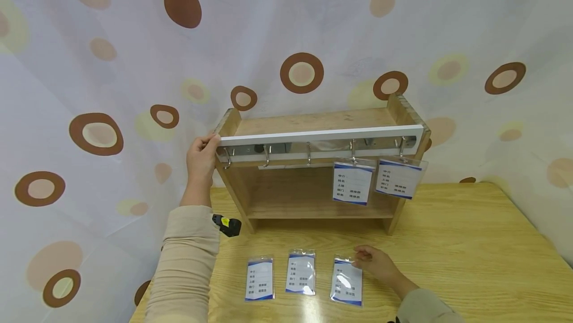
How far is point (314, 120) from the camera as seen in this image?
1.780 feet

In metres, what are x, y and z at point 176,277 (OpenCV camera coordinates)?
(-0.131, 0.159, 0.277)

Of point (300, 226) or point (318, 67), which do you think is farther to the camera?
point (300, 226)

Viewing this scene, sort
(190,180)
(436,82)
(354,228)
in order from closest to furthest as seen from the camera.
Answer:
(190,180), (436,82), (354,228)

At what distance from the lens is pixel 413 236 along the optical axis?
587 millimetres

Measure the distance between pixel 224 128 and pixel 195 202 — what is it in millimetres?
214

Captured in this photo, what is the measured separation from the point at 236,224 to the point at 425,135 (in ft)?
1.165

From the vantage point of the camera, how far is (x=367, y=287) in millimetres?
511

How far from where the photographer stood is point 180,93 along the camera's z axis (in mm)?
558

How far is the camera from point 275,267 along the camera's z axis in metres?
0.577

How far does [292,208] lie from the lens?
586 millimetres

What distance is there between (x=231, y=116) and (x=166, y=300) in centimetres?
40.6

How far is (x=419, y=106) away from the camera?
1.757ft

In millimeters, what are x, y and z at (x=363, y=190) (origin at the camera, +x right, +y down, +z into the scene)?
(156, 59, 421)

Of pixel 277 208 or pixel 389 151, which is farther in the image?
pixel 277 208

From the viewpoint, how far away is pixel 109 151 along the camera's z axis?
0.469 meters

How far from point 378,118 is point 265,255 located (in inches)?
19.14

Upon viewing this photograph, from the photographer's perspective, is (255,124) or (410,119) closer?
(410,119)

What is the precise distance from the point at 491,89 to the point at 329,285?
0.610 m

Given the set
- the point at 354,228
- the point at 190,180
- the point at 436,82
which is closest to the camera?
the point at 190,180

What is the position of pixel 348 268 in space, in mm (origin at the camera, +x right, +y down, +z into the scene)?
(166, 289, 548)

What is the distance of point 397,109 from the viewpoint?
0.464 metres

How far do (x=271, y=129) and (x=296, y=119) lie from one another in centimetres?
7.5
